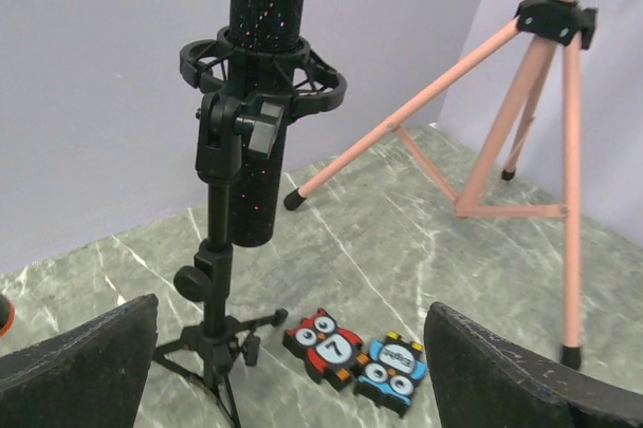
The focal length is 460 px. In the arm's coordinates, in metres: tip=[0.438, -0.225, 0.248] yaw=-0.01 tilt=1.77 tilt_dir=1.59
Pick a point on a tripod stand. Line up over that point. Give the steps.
Tripod stand: at (216, 337)
Going straight down, the gripper lands: below the picture
Gap right in the picture ≈ -0.039 m
Gap up in the picture ≈ 0.096 m
Picture right, in the arm's axes = (cos(yaw), sin(yaw)) = (cos(-0.01), sin(-0.01)) = (1.000, -0.010)
Picture up, in the arm's axes = (-sin(yaw), cos(yaw)) = (0.010, 1.000)
Move = gap right × picture right + gap up × picture up = -0.039 × (1.000, -0.010) + 0.096 × (0.010, 1.000) = (-0.038, 0.096) m
Goal = tip + move = (0.438, -0.225) + (-0.038, 0.096) = (0.400, -0.129) m
Distance to move = √((-0.038)² + 0.096²) = 0.103 m
Already lined up (within 0.02 m)? 0.103 ≥ 0.02, so no
